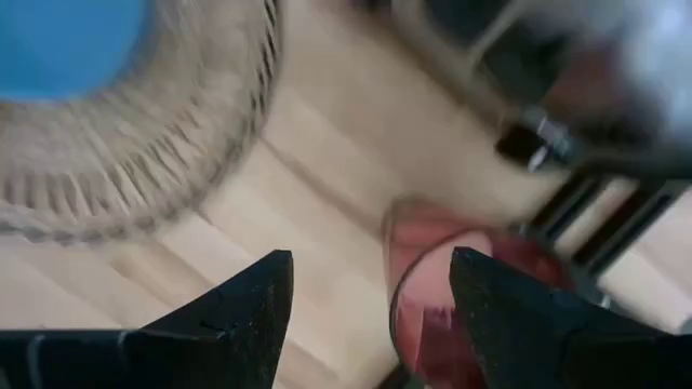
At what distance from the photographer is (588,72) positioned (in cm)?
15.1

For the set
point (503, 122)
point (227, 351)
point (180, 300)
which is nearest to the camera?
point (227, 351)

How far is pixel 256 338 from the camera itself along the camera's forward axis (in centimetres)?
7.3

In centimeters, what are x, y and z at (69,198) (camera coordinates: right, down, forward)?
(-24.4, 0.1, 30.9)

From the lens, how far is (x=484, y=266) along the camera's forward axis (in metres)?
0.089

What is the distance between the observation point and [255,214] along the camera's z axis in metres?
0.316

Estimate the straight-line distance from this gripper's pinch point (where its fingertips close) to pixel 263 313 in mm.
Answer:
44

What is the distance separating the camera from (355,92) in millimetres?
299

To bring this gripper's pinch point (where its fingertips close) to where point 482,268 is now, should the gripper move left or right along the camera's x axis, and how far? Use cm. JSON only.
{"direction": "right", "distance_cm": 2.5}

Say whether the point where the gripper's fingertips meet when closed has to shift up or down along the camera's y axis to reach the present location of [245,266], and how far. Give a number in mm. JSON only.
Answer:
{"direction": "down", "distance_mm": 46}

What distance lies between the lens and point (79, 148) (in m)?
0.300

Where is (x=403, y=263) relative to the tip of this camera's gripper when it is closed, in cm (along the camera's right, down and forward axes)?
(4.5, 4.2, 21.1)

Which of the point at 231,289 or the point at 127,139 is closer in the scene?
the point at 231,289

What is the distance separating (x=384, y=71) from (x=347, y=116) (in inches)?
1.90

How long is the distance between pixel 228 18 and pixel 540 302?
304mm

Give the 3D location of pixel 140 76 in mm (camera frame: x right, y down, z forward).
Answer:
(-169, -100, 289)

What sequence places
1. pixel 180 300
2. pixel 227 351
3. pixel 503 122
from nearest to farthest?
pixel 227 351 → pixel 503 122 → pixel 180 300

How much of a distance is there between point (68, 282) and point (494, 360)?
38.2 centimetres

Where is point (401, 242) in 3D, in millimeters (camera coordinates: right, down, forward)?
(53, 42, 321)

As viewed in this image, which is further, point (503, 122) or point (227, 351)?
point (503, 122)

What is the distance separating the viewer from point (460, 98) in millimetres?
299

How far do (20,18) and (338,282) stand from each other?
32.3 cm

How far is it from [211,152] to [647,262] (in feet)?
1.328

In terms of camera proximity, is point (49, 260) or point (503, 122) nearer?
point (503, 122)

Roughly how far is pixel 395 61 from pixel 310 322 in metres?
0.250

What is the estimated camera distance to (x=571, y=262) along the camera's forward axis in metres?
0.315

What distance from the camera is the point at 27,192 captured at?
0.307 metres
